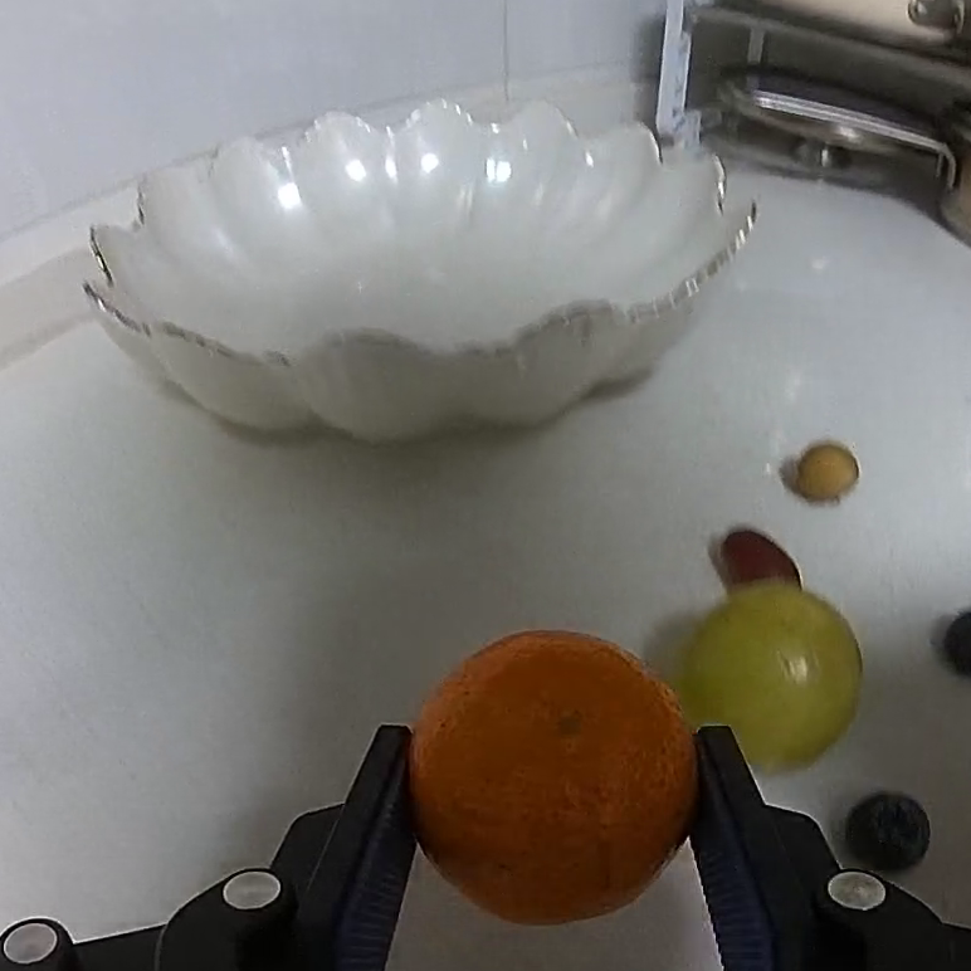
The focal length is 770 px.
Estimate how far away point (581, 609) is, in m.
0.232
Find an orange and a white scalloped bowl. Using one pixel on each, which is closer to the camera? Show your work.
Orange: pixel (550, 762), depth ≈ 9.8 cm
White scalloped bowl: pixel (438, 269), depth ≈ 37.3 cm
Compare the depths: 9.8 < 37.3
Closer: orange
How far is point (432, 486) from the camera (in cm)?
26.9
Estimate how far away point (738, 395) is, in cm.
31.5
